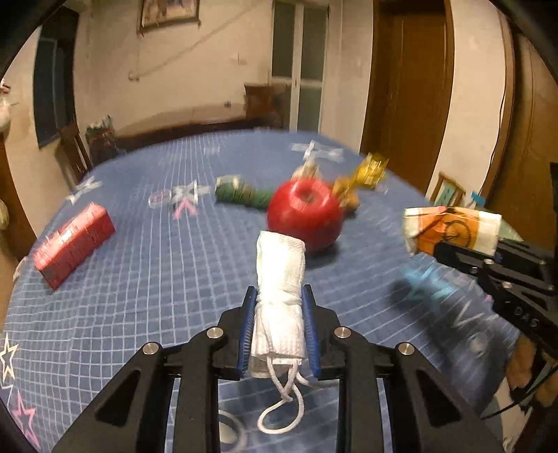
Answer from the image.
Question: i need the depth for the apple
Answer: The distance from the camera to the apple is 18.9 cm.

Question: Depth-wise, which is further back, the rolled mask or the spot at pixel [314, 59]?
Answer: Between the rolled mask and the spot at pixel [314, 59], the one lying at greater depth is the spot at pixel [314, 59].

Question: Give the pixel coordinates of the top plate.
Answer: I can't tell, because I don't see any top plate.

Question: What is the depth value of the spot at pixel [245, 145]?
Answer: Measured from the camera, the spot at pixel [245, 145] is 51.1 cm away.

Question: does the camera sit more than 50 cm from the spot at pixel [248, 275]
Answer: no

